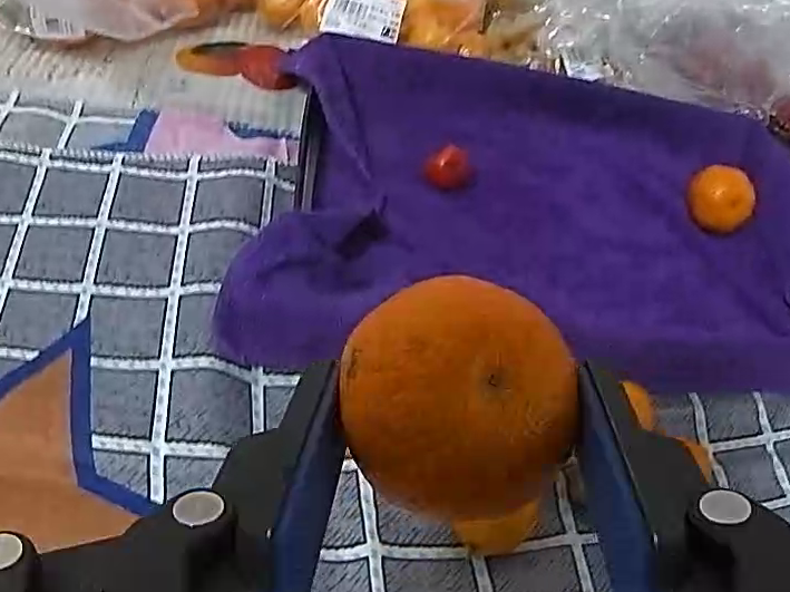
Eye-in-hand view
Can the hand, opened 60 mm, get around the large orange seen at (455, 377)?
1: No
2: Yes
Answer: 2
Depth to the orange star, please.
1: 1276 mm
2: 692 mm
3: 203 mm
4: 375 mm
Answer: 3
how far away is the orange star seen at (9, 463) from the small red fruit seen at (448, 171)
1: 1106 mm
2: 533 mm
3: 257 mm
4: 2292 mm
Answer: 3
